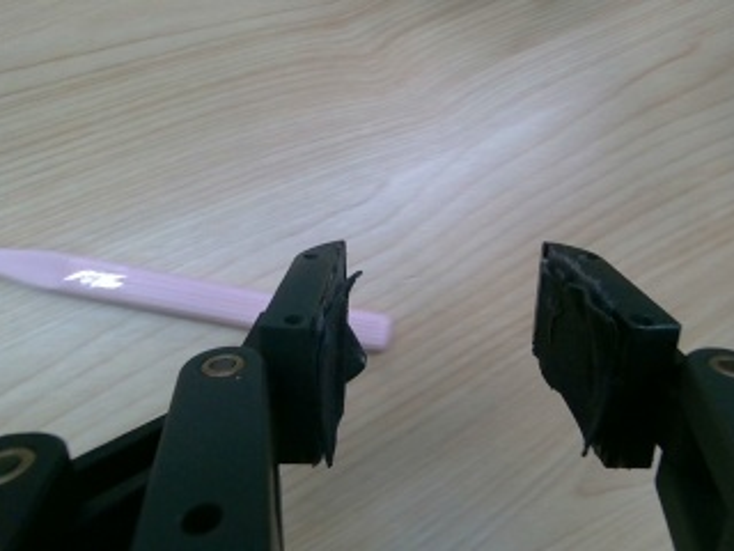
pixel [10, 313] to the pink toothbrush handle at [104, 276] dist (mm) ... 28
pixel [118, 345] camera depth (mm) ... 160
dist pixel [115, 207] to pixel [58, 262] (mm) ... 24
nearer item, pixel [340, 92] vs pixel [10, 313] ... pixel [10, 313]
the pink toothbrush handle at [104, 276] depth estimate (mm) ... 163
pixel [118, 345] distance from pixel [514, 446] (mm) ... 135
